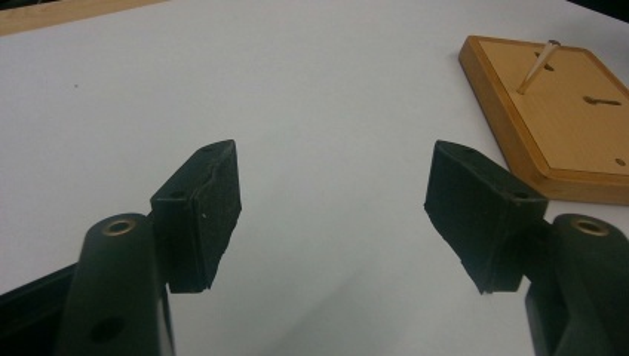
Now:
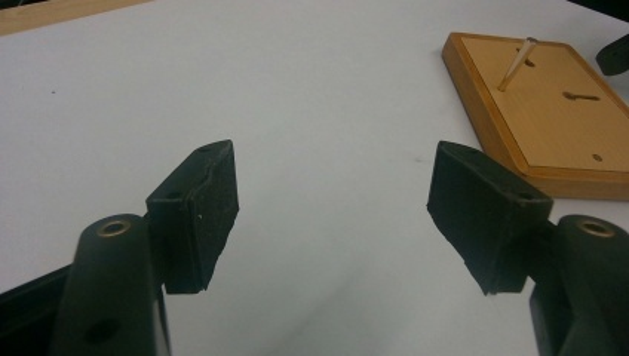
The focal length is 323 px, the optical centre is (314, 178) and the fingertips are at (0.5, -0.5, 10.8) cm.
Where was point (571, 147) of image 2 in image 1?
[593, 151]
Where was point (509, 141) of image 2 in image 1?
[530, 144]
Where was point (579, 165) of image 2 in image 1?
[601, 169]
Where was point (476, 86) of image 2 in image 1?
[495, 89]
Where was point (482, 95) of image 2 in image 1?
[502, 98]
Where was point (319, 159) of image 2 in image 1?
[329, 159]
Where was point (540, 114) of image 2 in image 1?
[561, 118]
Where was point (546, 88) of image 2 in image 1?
[566, 92]
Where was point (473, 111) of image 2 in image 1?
[492, 114]
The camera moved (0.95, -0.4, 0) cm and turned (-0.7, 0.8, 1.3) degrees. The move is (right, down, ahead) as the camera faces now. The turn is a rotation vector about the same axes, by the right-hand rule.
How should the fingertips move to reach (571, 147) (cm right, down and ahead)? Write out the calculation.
Same point in image 1: (593, 151)
Lens distortion: small
With the camera's turn undone = (593, 151) rotated by (0.7, -0.8, -1.3) degrees = (585, 141)
Parallax in x = 585 - 571 = 14 px
Pixels from centre = 585 - 314 = 271 px
Depth = (focal length * move right - pixels from centre * move ahead) / parallax = (323 * 0.95 - 271 * 0) / 14 = (306.85 - 0) / 14 = 306.85 / 14 = 21.9 cm
Right of the camera: about 17.6 cm
Down from the camera: about -2.1 cm
From the fingertips = (right, down, depth) - fingertips = (17.6, -2.1, 21.9) - (0.5, -0.5, 10.8) = (17.1, -1.6, 11.1) cm
Between the fingers? no
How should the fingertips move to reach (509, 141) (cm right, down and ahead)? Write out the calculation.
Same point in image 1: (530, 144)
Lens distortion: small
With the camera's turn undone = (530, 144) rotated by (0.7, -0.8, -1.3) degrees = (523, 136)
Parallax in x = 523 - 509 = 14 px
Pixels from centre = 523 - 314 = 209 px
Depth = (focal length * move right - pixels from centre * move ahead) / parallax = (323 * 0.95 - 209 * 0) / 14 = (306.85 - 0) / 14 = 306.85 / 14 = 21.9 cm
Right of the camera = (x - centre x) * depth / focal length = (509 - 314) * 21.9 / 323 = 13.2 cm
Down from the camera = (y - centre y) * depth / focal length = (141 - 178) * 21.9 / 323 = -2.5 cm
From the fingertips = (right, down, depth) - fingertips = (13.2, -2.5, 21.9) - (0.5, -0.5, 10.8) = (12.7, -2.0, 11.1) cm
Between the fingers? no
